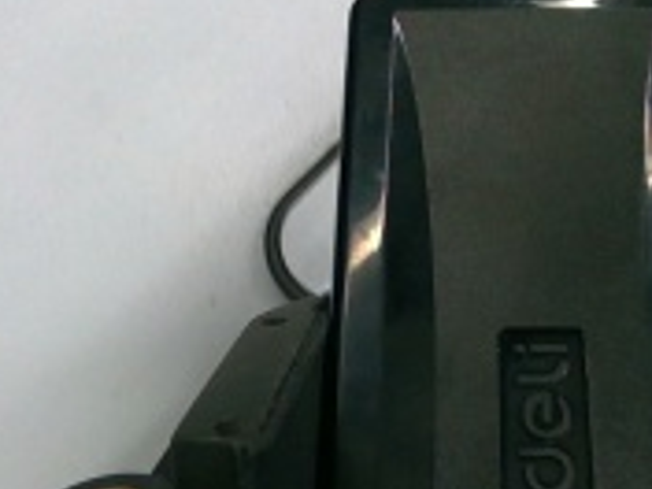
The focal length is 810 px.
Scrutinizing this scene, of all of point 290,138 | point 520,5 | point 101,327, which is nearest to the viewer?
point 520,5

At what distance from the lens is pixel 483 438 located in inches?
3.02

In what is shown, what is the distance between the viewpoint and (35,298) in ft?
0.621

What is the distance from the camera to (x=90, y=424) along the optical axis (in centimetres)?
17.3

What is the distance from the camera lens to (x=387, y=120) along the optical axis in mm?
93

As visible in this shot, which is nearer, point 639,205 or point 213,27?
point 639,205

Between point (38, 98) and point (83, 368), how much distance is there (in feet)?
0.247

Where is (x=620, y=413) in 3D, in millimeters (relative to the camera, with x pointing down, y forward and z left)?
(17, 75, -29)

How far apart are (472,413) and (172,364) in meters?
0.111

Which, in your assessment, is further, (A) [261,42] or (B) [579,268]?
(A) [261,42]

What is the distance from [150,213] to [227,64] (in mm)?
47

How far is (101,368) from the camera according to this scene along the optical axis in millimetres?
179

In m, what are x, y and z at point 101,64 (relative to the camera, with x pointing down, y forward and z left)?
(-0.045, 0.222, 0.056)

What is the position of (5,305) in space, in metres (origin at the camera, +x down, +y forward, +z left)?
(0.014, 0.189, 0.069)

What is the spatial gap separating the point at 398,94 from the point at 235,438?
4.6 cm

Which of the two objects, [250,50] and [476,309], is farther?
[250,50]

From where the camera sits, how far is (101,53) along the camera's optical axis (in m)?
0.224

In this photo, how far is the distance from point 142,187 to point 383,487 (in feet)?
0.457

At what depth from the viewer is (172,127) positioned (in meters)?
0.211

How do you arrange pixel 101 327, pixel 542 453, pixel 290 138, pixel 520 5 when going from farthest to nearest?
pixel 290 138 > pixel 101 327 > pixel 520 5 > pixel 542 453

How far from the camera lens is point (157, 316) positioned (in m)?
0.184

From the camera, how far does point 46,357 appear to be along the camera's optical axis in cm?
18.2
